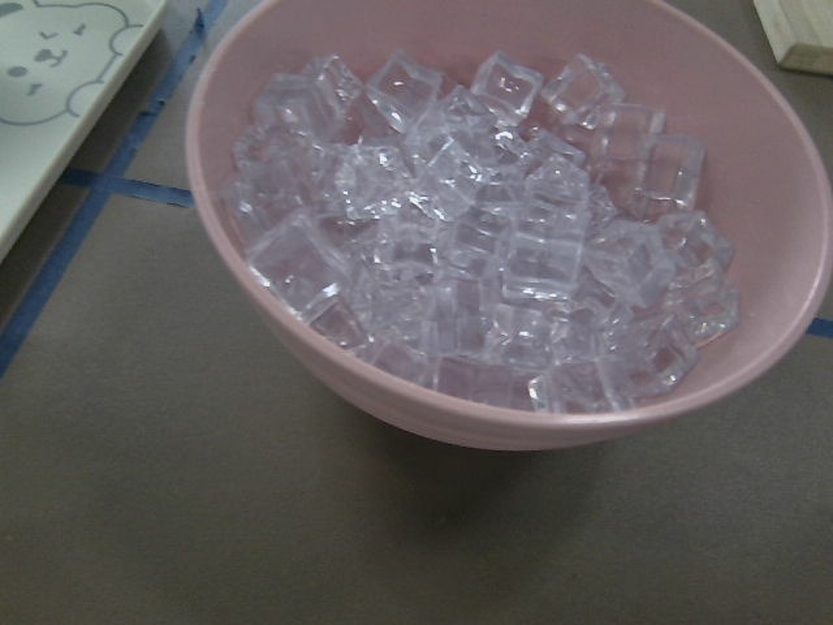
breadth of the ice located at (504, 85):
1.0 inches.
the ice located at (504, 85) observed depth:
10.1 inches.
